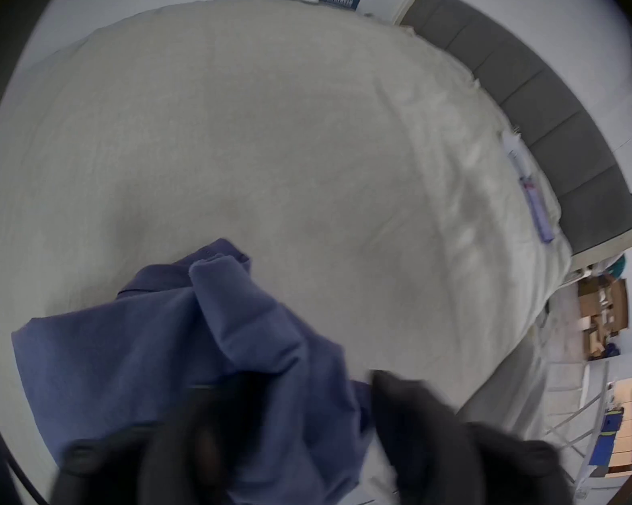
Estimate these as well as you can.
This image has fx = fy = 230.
The z-distance from the camera to the surface at (113,325) is 9.9 centimeters.
The z-distance from the camera to the surface at (119,340) is 9.7 centimeters.
The z-distance from the camera to the surface at (285,126) is 19.6 centimeters.
The z-distance from the camera to the surface at (395,308) is 17.7 centimeters.
The z-distance from the camera to the surface at (489,302) is 22.5 centimeters.
The z-distance from the camera to the surface at (441,215) is 23.1 centimeters.
From the viewpoint of this photo, the surface at (501,285) is 24.4 centimeters away.
